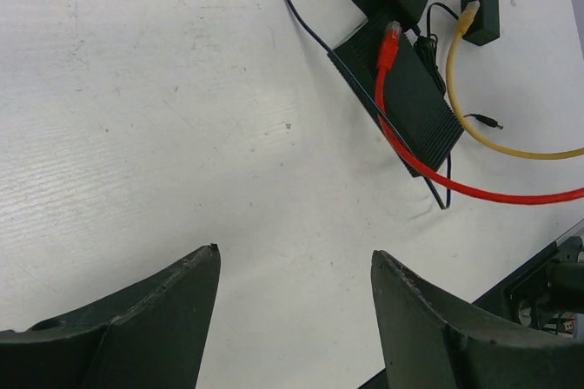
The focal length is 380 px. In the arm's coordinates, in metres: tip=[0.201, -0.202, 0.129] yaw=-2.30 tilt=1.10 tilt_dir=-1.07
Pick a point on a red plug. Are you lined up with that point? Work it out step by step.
Red plug: at (388, 47)
Spot straight below the gripper: (200, 254)
Error right in the picture ≈ 0.134 m
Error up in the picture ≈ 0.170 m
Picture right, in the arm's axes = (cos(yaw), sin(yaw)) = (cos(-2.30), sin(-2.30)) = (-0.666, -0.746)
Picture up, in the arm's axes = (-sin(yaw), cos(yaw)) = (0.746, -0.666)
Move = error right × picture right + error up × picture up = 0.134 × (-0.666, -0.746) + 0.170 × (0.746, -0.666) = (0.038, -0.213) m
Target = tip + move = (0.201, -0.202) + (0.038, -0.213) = (0.239, -0.415) m
Length of the move = √(0.038² + (-0.213)²) = 0.216 m
Lined up (within 0.02 m)? 0.216 ≥ 0.02, so no
